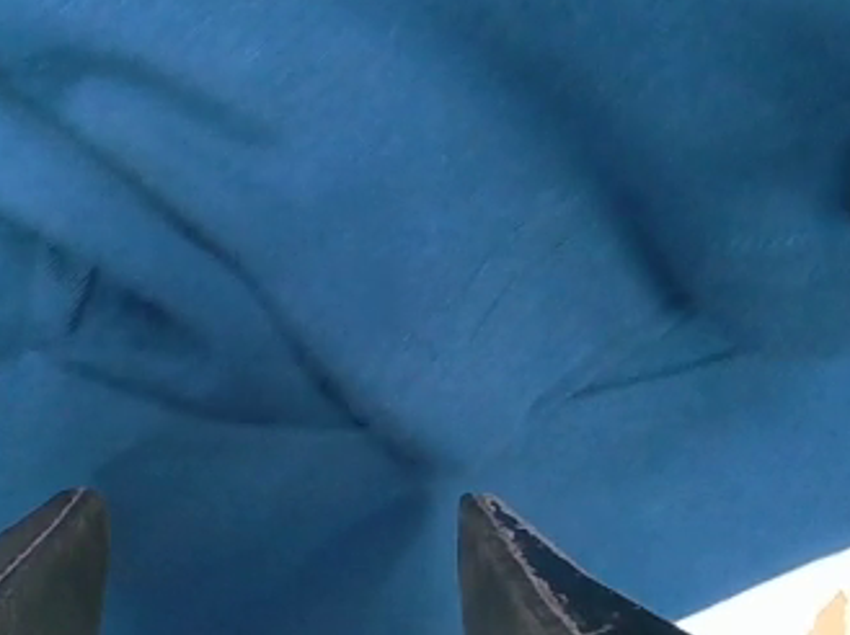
Depth reading at the navy cloth at (x=285, y=135) (inches)? Answer in a sentence.
Answer:
By my estimate, the navy cloth at (x=285, y=135) is 5.8 inches from the camera.
